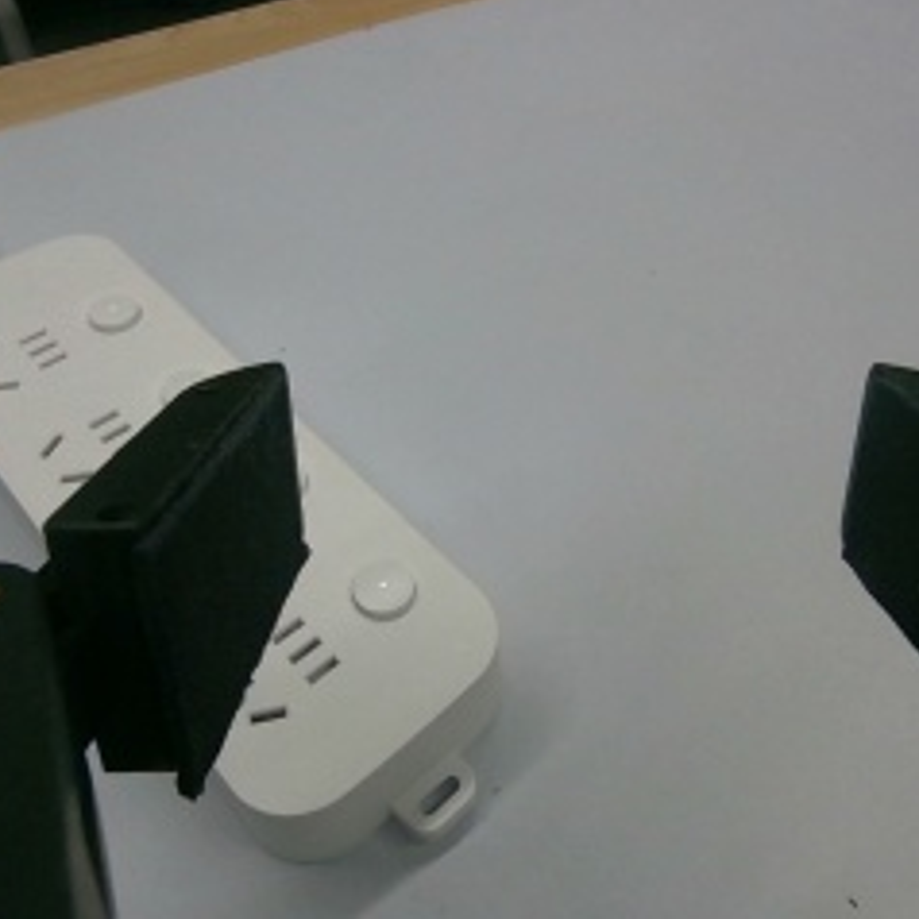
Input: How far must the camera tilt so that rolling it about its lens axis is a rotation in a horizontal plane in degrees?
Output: About 39°
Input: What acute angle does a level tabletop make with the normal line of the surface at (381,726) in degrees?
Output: About 89°
